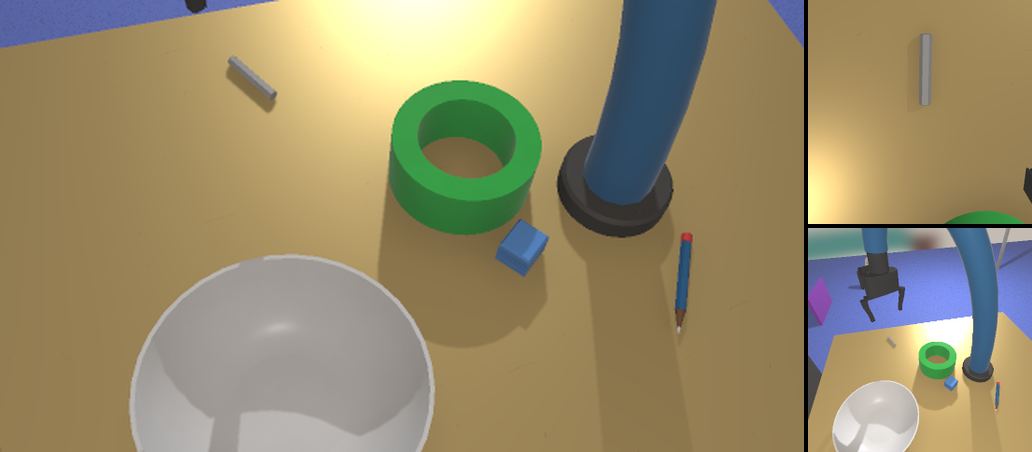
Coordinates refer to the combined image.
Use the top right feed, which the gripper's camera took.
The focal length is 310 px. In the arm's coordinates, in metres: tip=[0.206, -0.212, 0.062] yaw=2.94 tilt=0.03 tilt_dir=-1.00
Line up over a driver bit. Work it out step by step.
Driver bit: at (925, 69)
Going straight down, the gripper lands at: (918, 95)
Gap right in the image ≈ 0.006 m
Gap up in the image ≈ 0.023 m
Image right, in the arm's axes = (cos(yaw), sin(yaw)) = (cos(2.94), sin(2.94)) = (-0.980, 0.200)
Image up, in the arm's axes = (-sin(yaw), cos(yaw)) = (-0.200, -0.980)
Move = gap right × image right + gap up × image up = 0.006 × (-0.980, 0.200) + 0.023 × (-0.200, -0.980) = (-0.010, -0.021) m
New position = tip + move = (0.206, -0.212) + (-0.010, -0.021) = (0.196, -0.233) m
Length of the move = √((-0.010)² + (-0.021)²) = 0.023 m
Lined up before moving (within 0.02 m)? 0.023 ≥ 0.02, so no
